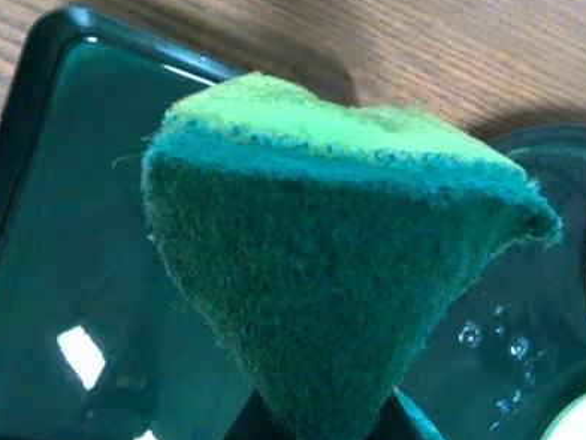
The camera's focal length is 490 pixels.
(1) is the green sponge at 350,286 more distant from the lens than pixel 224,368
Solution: No
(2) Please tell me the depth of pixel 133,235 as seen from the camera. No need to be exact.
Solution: 0.30 metres
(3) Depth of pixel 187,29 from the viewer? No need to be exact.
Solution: 0.29 metres
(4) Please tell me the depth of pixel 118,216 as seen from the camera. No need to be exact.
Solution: 0.30 metres
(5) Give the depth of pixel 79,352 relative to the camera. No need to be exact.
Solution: 0.31 metres
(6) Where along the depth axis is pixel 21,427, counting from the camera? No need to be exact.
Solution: 0.30 metres
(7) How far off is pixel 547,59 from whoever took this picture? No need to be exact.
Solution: 0.34 metres
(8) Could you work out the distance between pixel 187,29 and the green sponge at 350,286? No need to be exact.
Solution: 0.27 metres
